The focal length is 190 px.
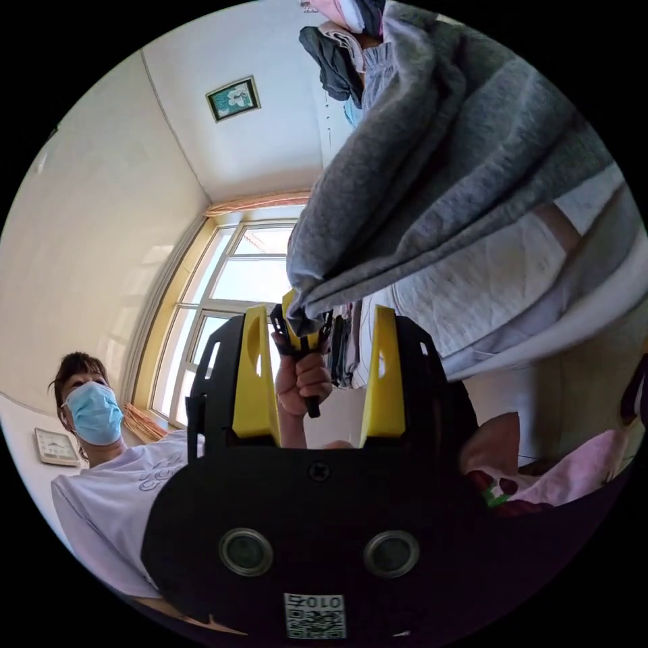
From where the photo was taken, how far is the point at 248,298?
6.579 feet

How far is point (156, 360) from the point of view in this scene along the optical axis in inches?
67.30

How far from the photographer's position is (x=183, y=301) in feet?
6.732

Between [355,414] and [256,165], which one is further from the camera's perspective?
[256,165]

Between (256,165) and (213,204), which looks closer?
(256,165)

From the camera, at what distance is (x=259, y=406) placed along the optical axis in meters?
0.066

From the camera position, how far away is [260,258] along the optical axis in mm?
2187

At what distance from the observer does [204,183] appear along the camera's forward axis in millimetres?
1972

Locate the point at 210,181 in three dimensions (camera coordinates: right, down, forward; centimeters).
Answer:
(-169.5, -219.3, 196.5)

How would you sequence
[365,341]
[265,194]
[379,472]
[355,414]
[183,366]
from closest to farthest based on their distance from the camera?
[379,472], [365,341], [355,414], [183,366], [265,194]

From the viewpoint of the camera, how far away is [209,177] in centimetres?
189.0

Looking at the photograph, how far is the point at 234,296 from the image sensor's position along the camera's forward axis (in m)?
2.038

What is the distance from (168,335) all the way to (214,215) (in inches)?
74.06

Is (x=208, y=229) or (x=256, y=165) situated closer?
(x=256, y=165)

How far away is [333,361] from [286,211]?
7.380 ft

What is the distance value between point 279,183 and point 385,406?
2903 mm

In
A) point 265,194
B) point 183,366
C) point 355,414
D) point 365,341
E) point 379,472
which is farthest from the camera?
point 265,194

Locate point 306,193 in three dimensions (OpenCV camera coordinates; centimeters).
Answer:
(-24.2, -167.3, 195.3)

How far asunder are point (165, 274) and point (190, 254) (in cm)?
52.1

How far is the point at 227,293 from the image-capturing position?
207.3cm

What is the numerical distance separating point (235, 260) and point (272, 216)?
833mm

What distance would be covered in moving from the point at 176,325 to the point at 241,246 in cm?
137.5

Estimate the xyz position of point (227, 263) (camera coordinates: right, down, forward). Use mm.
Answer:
(-1332, -906, 2265)
